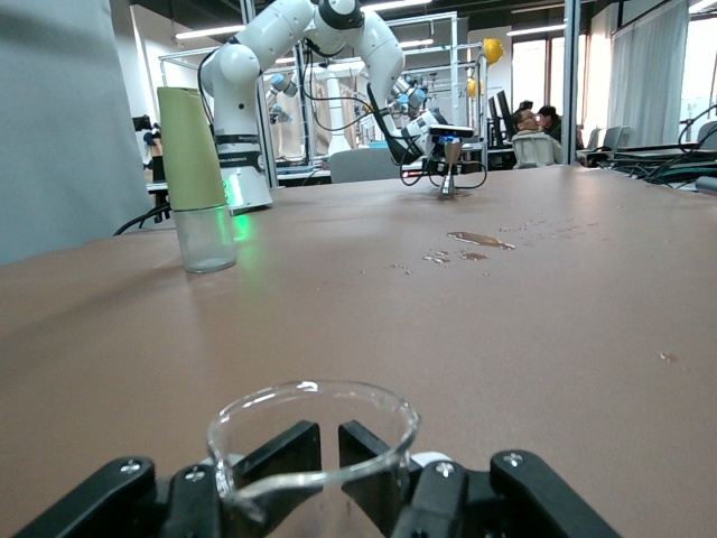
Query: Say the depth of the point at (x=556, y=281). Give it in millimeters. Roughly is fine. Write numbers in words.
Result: Four hundred twenty-four millimetres
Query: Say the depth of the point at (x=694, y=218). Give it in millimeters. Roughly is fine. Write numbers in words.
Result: Six hundred thirty-one millimetres
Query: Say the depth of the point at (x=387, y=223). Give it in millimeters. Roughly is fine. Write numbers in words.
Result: Eight hundred five millimetres
